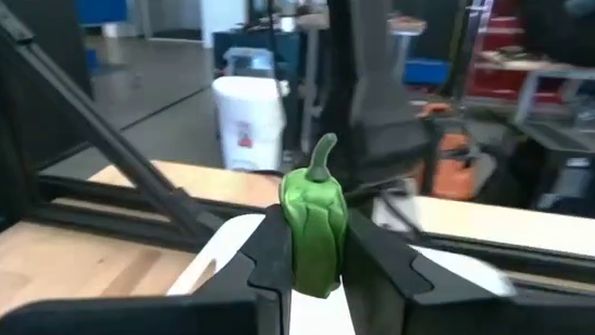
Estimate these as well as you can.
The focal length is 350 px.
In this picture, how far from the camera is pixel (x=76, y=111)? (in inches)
12.8 in
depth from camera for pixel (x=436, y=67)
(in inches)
117.0 in
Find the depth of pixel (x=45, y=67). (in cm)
32.1 cm
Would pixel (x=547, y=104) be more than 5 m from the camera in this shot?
No
